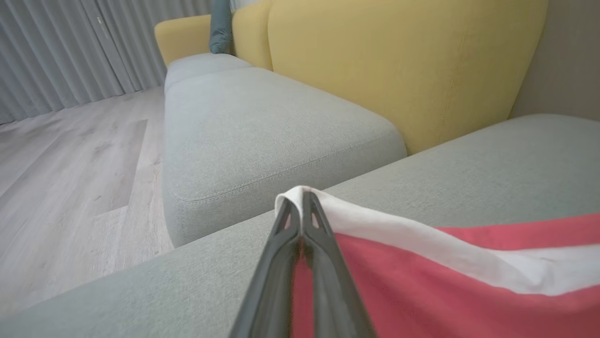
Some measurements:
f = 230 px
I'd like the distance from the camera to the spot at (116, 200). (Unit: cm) 98.7
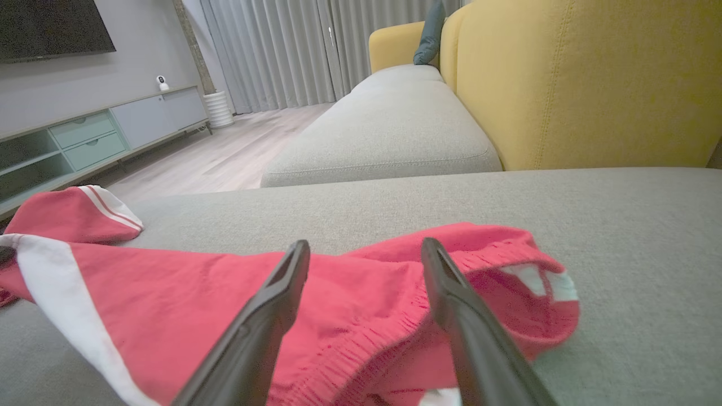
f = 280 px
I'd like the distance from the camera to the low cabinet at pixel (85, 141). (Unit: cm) 180.3
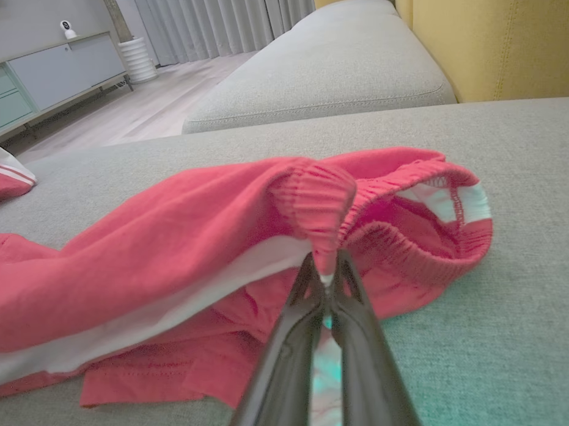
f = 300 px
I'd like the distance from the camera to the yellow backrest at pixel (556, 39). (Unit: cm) 36.1
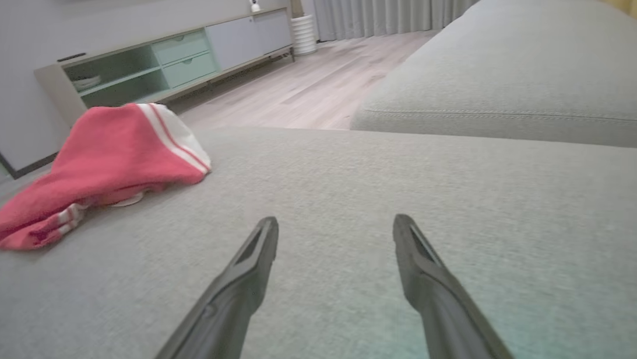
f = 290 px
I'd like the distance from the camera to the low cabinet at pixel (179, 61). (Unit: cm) 212.7
